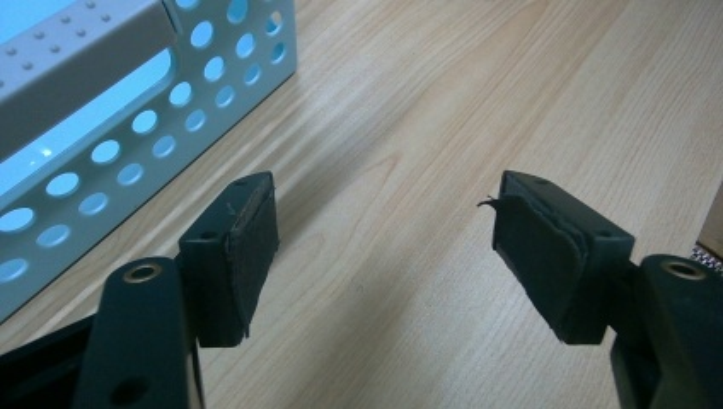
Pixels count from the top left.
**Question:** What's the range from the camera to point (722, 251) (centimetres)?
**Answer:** About 15.9 centimetres

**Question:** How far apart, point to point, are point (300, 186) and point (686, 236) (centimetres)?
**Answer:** About 17.0 centimetres

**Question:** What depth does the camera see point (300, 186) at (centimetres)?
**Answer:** About 15.8 centimetres

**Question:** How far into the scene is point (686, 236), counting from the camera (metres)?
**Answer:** About 0.161 metres

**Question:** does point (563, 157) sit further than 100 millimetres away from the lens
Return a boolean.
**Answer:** True

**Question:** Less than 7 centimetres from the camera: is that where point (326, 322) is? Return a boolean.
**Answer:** False

